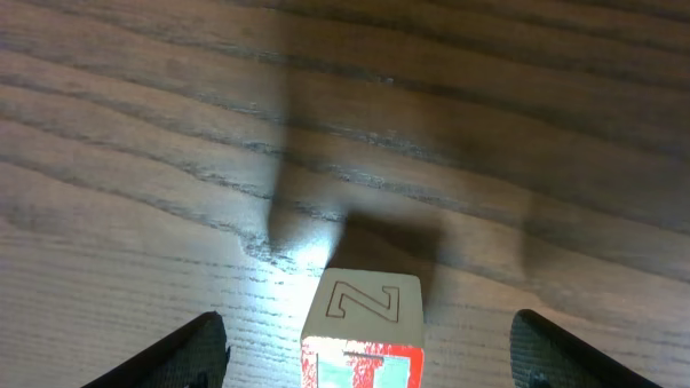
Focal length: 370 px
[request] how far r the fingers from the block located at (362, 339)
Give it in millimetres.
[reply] It's 8 millimeters.
